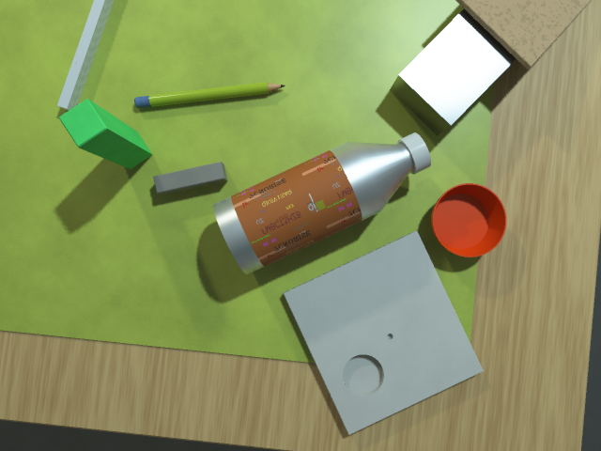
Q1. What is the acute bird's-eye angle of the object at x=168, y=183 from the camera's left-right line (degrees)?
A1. roughly 12°

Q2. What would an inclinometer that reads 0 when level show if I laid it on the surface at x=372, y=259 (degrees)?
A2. roughly 1°

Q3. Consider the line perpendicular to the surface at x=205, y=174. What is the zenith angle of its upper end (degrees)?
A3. roughly 0°

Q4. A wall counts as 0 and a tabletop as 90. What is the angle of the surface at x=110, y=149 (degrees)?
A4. roughly 0°

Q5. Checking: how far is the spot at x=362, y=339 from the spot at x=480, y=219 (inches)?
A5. roughly 5.6 inches

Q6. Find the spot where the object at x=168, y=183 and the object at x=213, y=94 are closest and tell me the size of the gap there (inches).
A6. roughly 2.2 inches

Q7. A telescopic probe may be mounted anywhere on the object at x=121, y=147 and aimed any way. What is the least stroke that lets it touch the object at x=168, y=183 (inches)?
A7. roughly 0.8 inches

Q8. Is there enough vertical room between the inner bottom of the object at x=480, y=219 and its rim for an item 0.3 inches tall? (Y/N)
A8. Y

